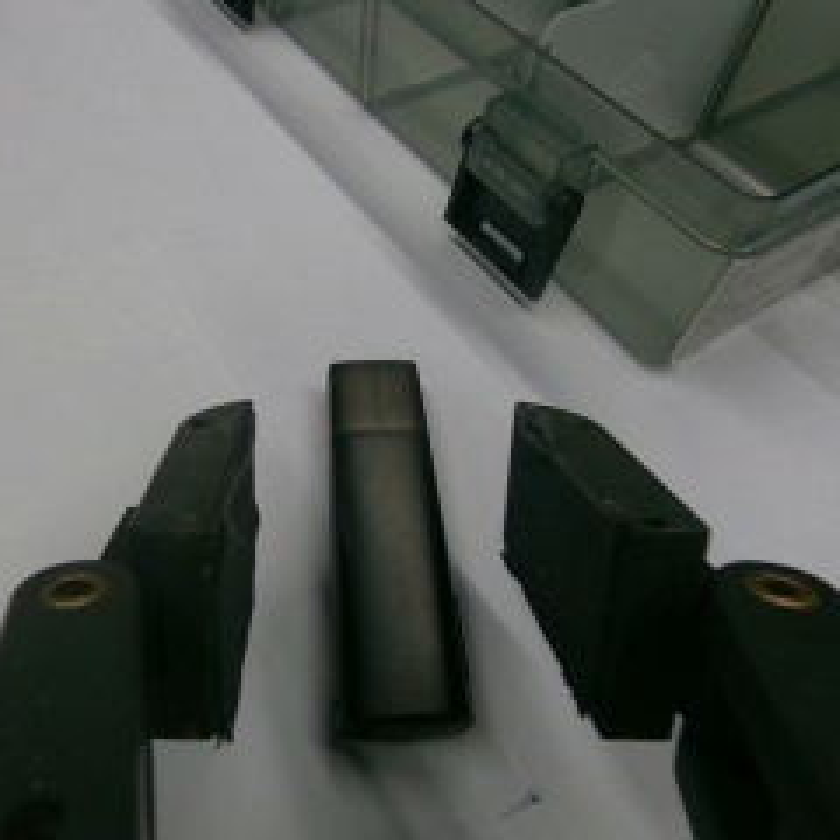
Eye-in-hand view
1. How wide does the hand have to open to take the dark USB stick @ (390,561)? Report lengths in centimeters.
Around 1.6 centimeters.
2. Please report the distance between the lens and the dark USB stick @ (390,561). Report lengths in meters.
Around 0.108 meters.
